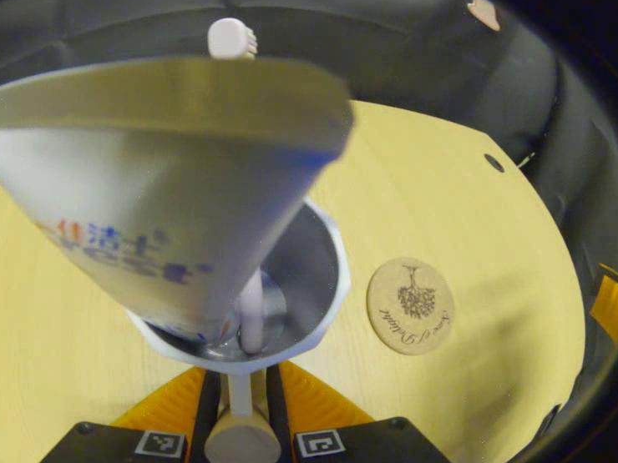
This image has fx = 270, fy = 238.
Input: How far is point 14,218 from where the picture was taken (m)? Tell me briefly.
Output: Maybe 0.155 m.
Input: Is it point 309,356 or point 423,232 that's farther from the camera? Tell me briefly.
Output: Point 423,232 is more distant.
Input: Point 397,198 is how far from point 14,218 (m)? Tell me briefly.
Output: Just about 0.425 m.
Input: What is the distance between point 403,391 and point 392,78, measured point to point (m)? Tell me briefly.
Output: It comes to 0.621 m.
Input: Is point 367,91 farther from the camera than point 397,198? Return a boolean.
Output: true
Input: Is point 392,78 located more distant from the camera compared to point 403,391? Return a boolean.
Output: true
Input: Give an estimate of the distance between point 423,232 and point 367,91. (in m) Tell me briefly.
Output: The distance is about 0.424 m.
